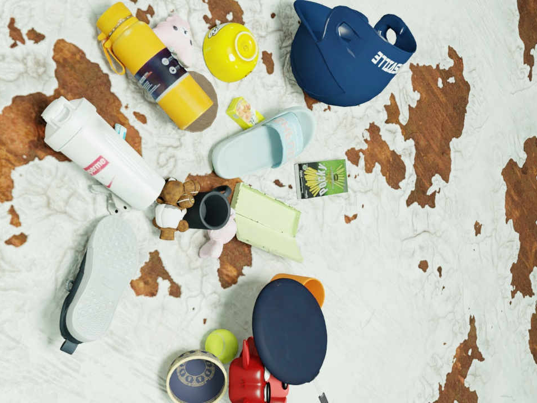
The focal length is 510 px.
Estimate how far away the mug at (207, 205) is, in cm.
97.9
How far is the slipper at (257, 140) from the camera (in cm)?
104.0
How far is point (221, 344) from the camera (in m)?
0.97
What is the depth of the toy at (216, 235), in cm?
100.2
